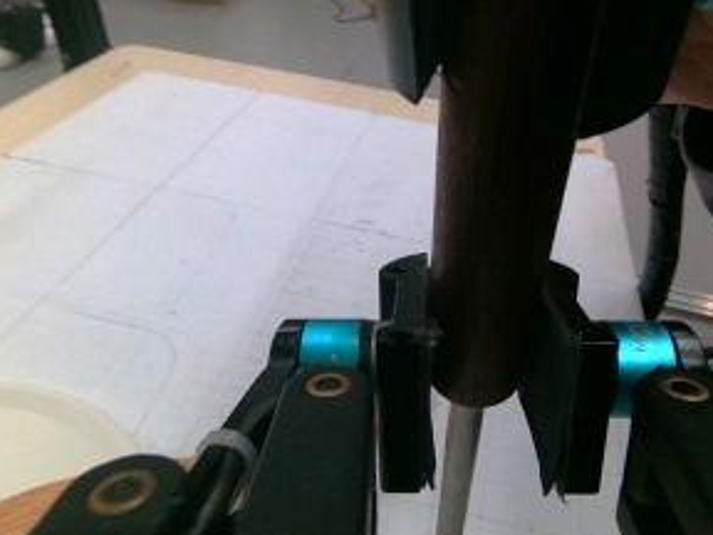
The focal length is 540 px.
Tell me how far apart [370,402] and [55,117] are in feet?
1.90

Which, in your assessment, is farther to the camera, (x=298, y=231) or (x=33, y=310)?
(x=298, y=231)

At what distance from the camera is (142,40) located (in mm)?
2291

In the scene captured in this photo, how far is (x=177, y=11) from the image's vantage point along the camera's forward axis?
257.5 cm

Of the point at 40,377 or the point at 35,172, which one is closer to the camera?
the point at 40,377

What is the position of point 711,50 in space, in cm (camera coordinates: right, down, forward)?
(11.7, -7.2, 16.5)

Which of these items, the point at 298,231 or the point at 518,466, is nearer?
the point at 518,466

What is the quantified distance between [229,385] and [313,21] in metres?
2.63

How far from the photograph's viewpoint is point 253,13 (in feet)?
8.64

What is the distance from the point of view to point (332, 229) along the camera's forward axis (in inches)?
16.15

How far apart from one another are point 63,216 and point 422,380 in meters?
0.40

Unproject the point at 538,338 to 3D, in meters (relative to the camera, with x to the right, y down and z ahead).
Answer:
(0.031, 0.012, 0.089)

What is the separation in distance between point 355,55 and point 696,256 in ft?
5.17

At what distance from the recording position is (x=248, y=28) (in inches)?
97.49

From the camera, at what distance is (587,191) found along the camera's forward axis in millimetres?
471

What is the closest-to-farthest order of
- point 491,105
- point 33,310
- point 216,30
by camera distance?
point 491,105, point 33,310, point 216,30

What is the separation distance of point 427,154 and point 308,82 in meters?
0.21

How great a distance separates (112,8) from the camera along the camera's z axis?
255.0 cm

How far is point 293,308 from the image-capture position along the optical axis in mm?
347

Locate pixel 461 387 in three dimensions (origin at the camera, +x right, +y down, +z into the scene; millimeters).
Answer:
(20, 23, 99)

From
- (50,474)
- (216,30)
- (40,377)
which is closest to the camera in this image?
(50,474)

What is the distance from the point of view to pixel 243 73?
2.129ft

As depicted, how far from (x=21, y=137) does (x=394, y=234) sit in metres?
0.35
